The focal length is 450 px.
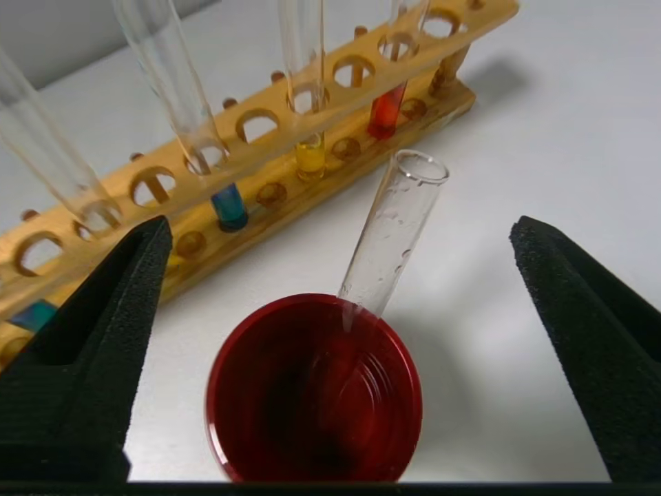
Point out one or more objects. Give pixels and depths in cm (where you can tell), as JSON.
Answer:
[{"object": "empty clear tube", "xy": [390, 228]}, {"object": "wooden rack", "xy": [461, 96], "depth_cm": 31.9}]

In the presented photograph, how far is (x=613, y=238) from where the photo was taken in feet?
0.96

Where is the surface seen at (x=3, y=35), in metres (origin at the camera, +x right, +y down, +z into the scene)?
(-0.236, -0.153, 0.303)

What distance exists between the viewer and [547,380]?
257 millimetres

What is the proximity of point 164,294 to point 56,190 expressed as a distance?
116 millimetres

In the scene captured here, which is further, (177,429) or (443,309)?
(443,309)

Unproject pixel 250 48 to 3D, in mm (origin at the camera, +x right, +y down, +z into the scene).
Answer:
(-65, -163, 358)

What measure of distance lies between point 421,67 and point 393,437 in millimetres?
185

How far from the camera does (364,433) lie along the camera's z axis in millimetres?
207

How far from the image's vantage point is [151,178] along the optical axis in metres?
0.21

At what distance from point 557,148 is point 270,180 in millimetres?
202

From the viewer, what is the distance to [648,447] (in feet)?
0.25

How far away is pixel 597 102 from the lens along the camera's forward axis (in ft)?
1.10

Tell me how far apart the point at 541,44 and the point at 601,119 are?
80mm

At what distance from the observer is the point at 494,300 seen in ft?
0.90

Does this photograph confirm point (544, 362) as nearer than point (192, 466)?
No

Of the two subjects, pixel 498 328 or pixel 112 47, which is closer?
pixel 498 328

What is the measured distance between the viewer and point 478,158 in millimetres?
316
